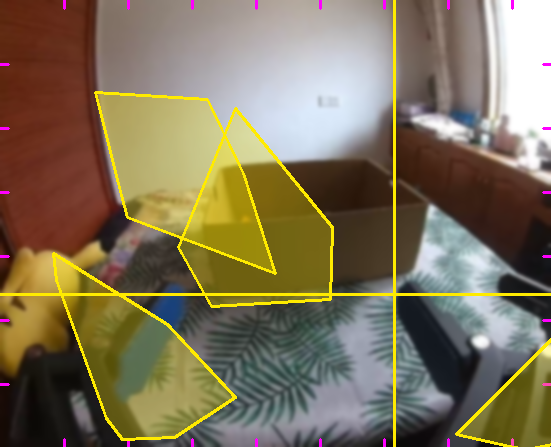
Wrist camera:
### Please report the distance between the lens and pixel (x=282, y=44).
5.8 feet

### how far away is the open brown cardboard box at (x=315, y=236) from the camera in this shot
1.1 feet

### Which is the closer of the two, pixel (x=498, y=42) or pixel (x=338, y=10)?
Pixel (x=498, y=42)

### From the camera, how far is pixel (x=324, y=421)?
0.7 feet

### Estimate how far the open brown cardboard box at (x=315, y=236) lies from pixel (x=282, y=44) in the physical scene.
6.6 feet

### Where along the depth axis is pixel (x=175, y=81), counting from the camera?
5.9 feet

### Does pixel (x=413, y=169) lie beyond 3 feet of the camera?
Yep

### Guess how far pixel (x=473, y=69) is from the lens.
4.5 feet

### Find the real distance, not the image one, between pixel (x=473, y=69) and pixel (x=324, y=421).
7.4 feet

